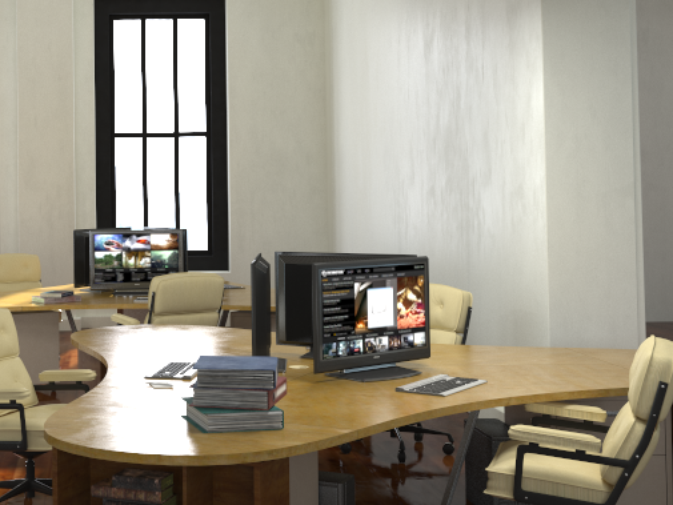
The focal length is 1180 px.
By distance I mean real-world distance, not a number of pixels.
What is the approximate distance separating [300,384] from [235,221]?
8665 millimetres

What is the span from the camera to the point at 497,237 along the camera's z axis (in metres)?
8.42

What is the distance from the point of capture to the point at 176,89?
559 inches

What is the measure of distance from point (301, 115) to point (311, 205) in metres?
1.09

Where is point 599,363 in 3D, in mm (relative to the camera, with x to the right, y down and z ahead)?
(1290, 544, 6411)

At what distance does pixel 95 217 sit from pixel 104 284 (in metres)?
4.01

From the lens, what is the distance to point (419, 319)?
240 inches

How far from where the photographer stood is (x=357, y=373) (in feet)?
19.0

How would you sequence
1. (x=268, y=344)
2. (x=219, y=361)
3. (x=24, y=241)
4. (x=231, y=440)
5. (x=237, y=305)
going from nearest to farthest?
(x=231, y=440)
(x=219, y=361)
(x=268, y=344)
(x=237, y=305)
(x=24, y=241)

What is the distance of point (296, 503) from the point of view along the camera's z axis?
192 inches

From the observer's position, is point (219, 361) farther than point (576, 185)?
No

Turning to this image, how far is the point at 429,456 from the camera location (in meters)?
7.56

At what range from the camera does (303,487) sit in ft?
16.2

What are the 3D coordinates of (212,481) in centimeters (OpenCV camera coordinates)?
(-47, 87, 456)

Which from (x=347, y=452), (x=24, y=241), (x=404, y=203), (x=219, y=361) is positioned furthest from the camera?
(x=24, y=241)

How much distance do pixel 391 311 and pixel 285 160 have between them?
8415 millimetres

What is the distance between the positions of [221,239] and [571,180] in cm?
727

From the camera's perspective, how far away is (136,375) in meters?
5.74

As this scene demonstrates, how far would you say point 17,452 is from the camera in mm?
5868

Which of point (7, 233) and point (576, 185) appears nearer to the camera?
point (576, 185)

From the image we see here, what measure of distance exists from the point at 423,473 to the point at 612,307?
1.59 meters

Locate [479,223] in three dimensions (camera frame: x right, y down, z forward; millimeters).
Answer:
(988, -220, 8794)

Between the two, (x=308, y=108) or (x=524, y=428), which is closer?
(x=524, y=428)
